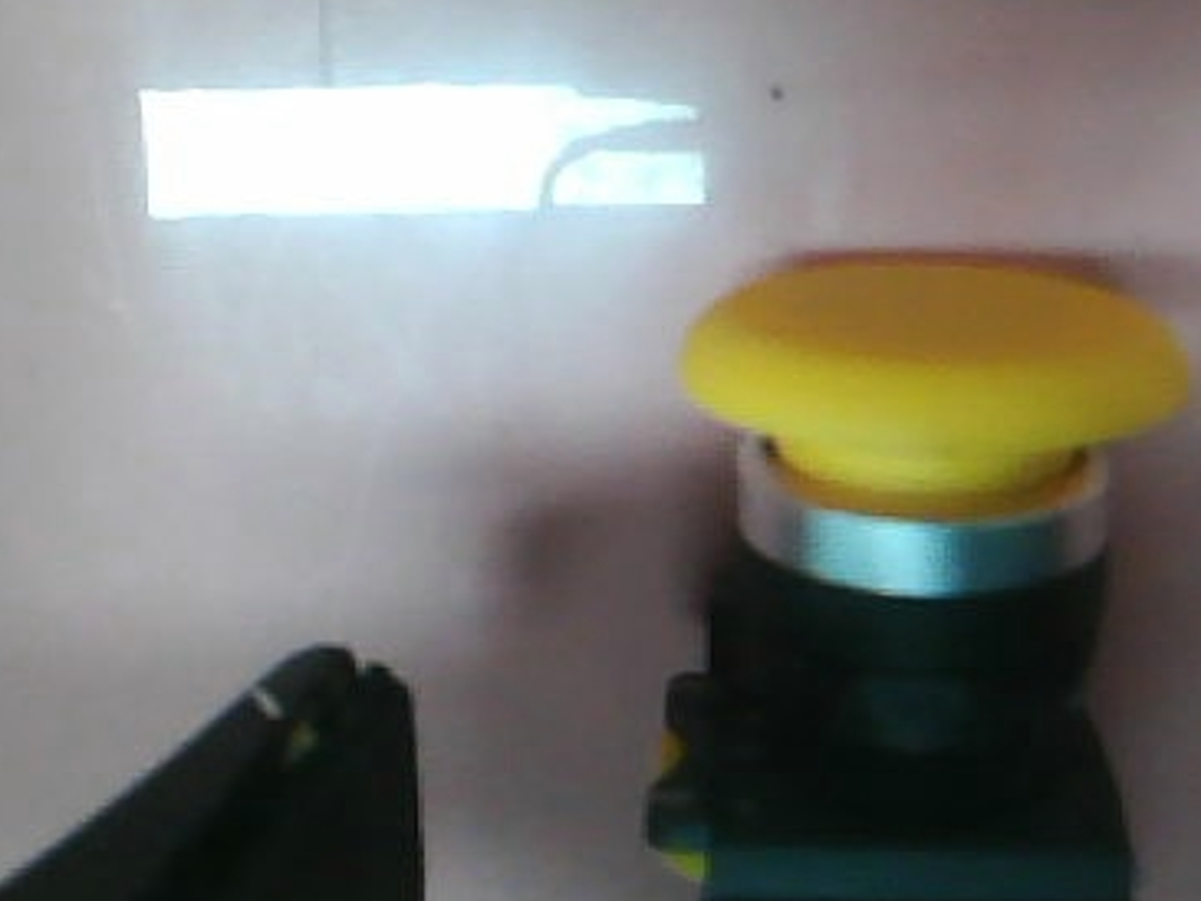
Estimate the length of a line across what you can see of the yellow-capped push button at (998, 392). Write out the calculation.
True size ≈ 3.8 cm
Edges: (682, 370), (1178, 406)
Size in the image = √((1178 − 682)² + (406 − 370)²) = 497 px
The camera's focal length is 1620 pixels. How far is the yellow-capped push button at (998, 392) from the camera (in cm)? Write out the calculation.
Distance = focal length × true size ÷ size in the image = 1620 × 3.8 ÷ 497 = 12.4 cm
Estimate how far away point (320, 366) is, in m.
0.145
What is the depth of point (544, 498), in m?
0.147
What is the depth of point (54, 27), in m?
0.140
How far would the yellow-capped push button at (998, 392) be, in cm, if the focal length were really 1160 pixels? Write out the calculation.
Distance = focal length × true size ÷ size in the image = 1160 × 3.8 ÷ 497 = 8.9 cm
